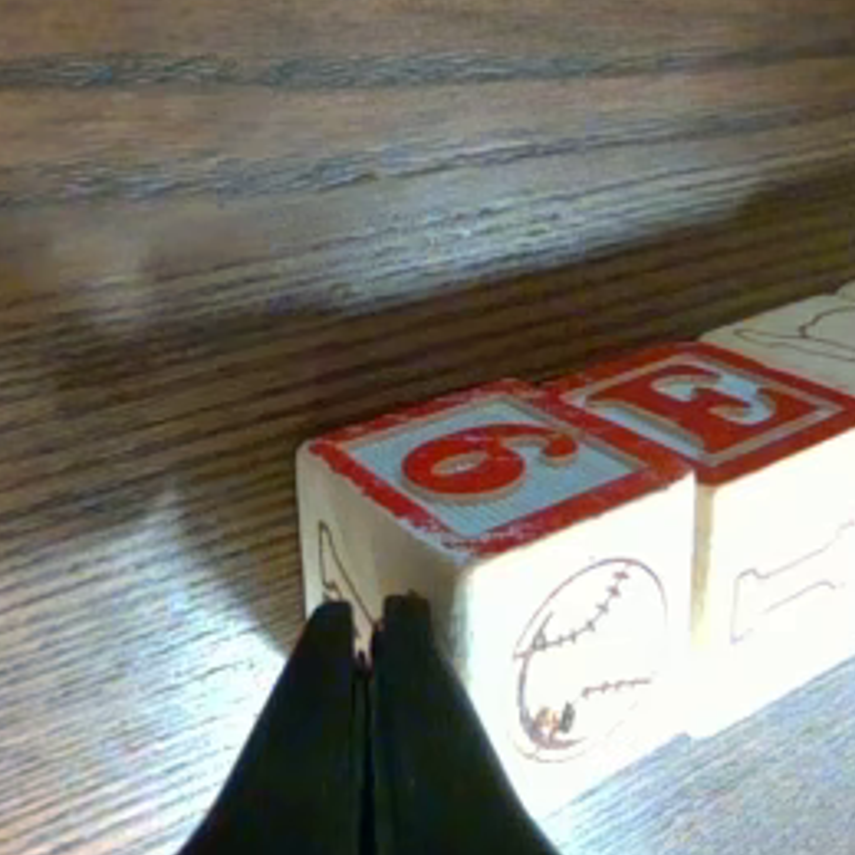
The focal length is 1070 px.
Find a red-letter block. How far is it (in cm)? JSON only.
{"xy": [494, 504], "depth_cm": 9.9}
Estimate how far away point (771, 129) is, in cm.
14.3
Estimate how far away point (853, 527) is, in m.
0.12
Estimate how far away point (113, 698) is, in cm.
10.8
